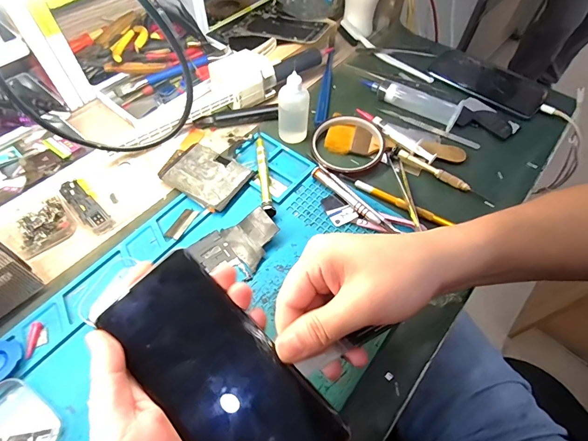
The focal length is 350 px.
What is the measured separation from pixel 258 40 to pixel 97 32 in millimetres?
226

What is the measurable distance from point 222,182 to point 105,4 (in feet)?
1.143

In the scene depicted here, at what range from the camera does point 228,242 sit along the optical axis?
0.341m

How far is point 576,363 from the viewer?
98.1 centimetres

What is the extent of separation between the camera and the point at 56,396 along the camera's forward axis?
10.35 inches

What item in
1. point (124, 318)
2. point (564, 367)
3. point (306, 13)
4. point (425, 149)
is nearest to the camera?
point (124, 318)

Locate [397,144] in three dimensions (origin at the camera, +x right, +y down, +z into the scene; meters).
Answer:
(0.123, -0.090, 0.412)

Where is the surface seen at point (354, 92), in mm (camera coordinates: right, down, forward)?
(83, -177, 479)

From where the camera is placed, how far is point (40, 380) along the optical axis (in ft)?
0.885

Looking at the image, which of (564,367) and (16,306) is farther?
(564,367)

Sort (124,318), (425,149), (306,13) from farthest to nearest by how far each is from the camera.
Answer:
(306,13) → (425,149) → (124,318)

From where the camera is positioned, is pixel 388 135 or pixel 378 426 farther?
pixel 388 135

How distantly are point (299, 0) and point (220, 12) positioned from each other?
0.142 meters

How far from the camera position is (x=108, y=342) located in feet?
0.673

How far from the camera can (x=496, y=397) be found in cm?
48.3

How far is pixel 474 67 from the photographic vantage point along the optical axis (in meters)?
0.500

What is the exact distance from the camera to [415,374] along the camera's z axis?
0.283m

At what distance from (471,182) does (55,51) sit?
0.491m

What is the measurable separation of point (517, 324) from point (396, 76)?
2.984ft

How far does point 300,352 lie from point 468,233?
130 millimetres

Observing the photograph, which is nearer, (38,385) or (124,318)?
(124,318)

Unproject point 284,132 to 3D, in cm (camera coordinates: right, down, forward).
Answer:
(-1.2, -10.8, 42.5)

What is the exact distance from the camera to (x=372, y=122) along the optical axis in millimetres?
424
